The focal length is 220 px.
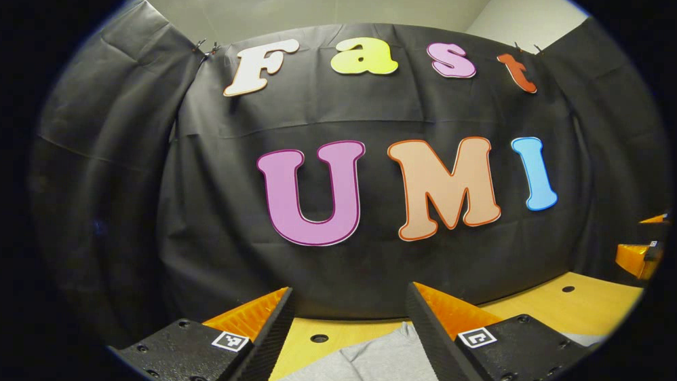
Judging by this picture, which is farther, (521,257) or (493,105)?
(493,105)

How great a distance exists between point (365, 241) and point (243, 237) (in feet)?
1.204

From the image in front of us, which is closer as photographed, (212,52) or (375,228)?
(375,228)

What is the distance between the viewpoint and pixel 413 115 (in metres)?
0.612

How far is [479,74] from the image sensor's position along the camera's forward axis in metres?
0.608

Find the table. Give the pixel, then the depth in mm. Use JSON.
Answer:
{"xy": [319, 338], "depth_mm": 490}

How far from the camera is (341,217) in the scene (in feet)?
1.924

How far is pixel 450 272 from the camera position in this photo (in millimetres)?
551

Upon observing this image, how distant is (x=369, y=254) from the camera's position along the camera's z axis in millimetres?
583

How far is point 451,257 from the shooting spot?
55.7cm

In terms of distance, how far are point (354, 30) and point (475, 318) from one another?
110.6cm

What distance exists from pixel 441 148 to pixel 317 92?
44.9 cm

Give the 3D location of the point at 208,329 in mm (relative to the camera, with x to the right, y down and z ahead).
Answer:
(-60, 71, 65)

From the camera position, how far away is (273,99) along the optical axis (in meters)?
0.666

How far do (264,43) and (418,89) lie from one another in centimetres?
74.5

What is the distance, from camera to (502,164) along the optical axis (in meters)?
0.552

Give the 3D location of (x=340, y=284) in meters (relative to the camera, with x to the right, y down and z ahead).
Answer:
(0.004, 0.313, 0.581)

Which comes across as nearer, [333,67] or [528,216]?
[528,216]
